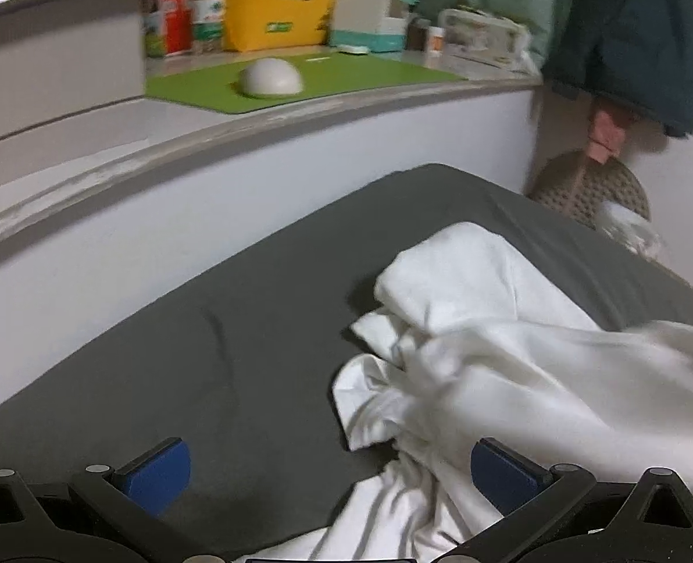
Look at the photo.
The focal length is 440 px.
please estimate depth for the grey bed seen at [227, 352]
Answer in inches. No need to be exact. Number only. 14
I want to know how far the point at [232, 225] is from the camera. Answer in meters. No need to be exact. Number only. 0.45
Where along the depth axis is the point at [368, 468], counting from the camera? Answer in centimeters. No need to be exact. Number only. 28
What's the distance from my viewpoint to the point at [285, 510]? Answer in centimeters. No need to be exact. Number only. 25
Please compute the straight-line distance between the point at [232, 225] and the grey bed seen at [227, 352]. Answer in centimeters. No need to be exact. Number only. 16
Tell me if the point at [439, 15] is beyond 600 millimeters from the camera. Yes
